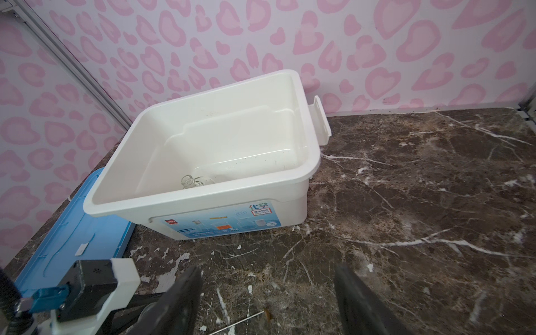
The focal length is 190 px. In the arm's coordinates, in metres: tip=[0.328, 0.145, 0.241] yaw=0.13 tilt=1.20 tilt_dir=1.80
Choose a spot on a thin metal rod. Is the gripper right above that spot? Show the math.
Thin metal rod: at (261, 312)
Spot straight below the gripper: (305, 317)
Offset right in the image ~ -0.065 m
Offset up in the image ~ 0.007 m
Image right, in the arm's axes = (cos(yaw), sin(yaw)) = (cos(0.13), sin(0.13)) = (0.992, 0.130)
Image up, in the arm's axes = (-sin(yaw), cos(yaw)) = (-0.130, 0.992)
Move = offset right * image right + offset up * image up = -0.065 * (0.992, 0.130) + 0.007 * (-0.130, 0.992) = (-0.065, -0.002) m
Goal = tip + move = (0.328, 0.145) + (-0.065, -0.002) = (0.263, 0.143) m
Length of the move = sqrt((-0.065)**2 + (-0.002)**2) = 0.065 m
Lined up (within 0.02 m)? 0.065 >= 0.02, so no
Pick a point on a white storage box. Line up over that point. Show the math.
White storage box: at (241, 134)
Spot straight below the gripper: (305, 317)
Offset right in the image ~ -0.093 m
Offset up in the image ~ 0.313 m
Image right, in the arm's axes = (cos(yaw), sin(yaw)) = (cos(0.13), sin(0.13)) = (0.992, 0.130)
Image up, in the arm's axes = (-sin(yaw), cos(yaw)) = (-0.130, 0.992)
Move = offset right * image right + offset up * image up = -0.093 * (0.992, 0.130) + 0.313 * (-0.130, 0.992) = (-0.133, 0.298) m
Goal = tip + move = (0.328, 0.145) + (-0.133, 0.298) = (0.195, 0.443) m
Length of the move = sqrt((-0.133)**2 + 0.298**2) = 0.326 m
Lined up to begin with (within 0.02 m)? 0.326 >= 0.02, so no
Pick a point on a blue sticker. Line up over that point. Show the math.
Blue sticker: at (252, 217)
Spot straight below the gripper: (305, 317)
Offset right in the image ~ -0.061 m
Offset up in the image ~ 0.118 m
Image right, in the arm's axes = (cos(yaw), sin(yaw)) = (cos(0.13), sin(0.13)) = (0.992, 0.130)
Image up, in the arm's axes = (-sin(yaw), cos(yaw)) = (-0.130, 0.992)
Move = offset right * image right + offset up * image up = -0.061 * (0.992, 0.130) + 0.118 * (-0.130, 0.992) = (-0.076, 0.109) m
Goal = tip + move = (0.328, 0.145) + (-0.076, 0.109) = (0.252, 0.254) m
Length of the move = sqrt((-0.076)**2 + 0.109**2) = 0.133 m
Lined up to begin with (within 0.02 m)? 0.133 >= 0.02, so no
